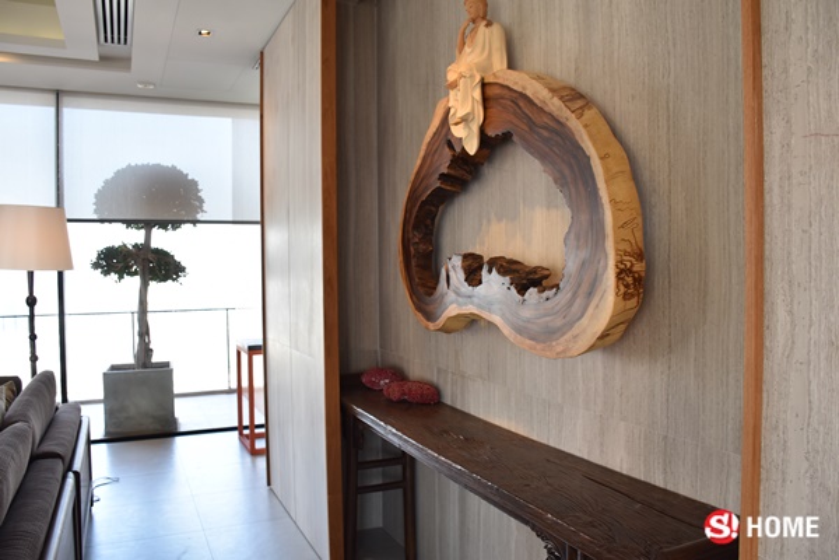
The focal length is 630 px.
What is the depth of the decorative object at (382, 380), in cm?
323.0
